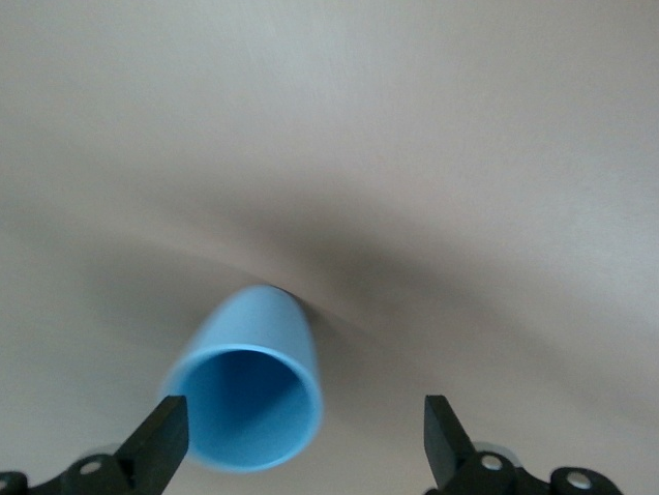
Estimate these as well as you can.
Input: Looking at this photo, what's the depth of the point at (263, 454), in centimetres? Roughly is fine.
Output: I'd say 21 cm.
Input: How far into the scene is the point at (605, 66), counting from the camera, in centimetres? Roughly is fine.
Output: Roughly 24 cm from the viewpoint.
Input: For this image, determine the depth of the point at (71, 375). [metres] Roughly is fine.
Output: 0.29 m or so.
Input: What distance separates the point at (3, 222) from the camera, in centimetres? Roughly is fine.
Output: Somewhere near 26 cm.
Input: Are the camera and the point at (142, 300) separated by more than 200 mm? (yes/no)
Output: Yes.
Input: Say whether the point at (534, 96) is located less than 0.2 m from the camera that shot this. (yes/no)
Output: No.
